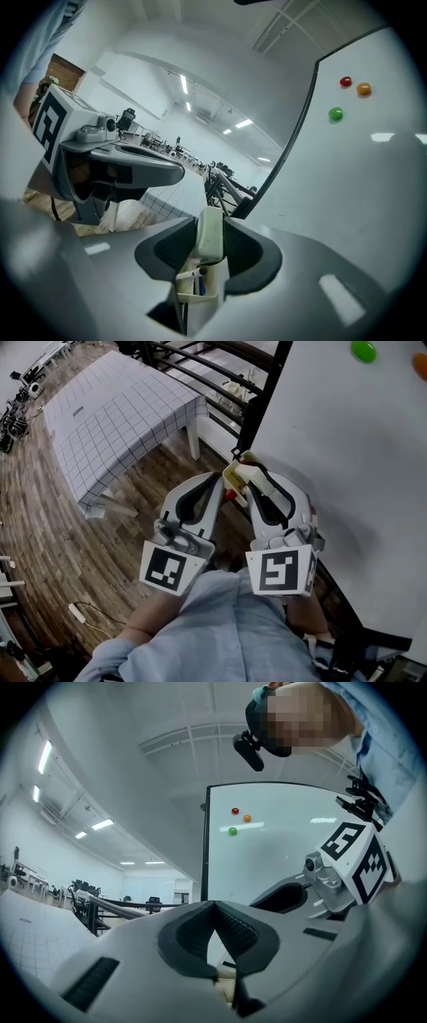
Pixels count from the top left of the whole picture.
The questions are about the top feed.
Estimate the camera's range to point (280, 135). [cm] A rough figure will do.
163 cm
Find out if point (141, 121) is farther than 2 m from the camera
Yep
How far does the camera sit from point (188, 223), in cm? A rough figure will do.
9 cm
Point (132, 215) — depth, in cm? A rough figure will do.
106 cm
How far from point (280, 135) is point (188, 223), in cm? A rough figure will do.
213 cm
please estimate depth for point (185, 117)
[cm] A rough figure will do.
525 cm
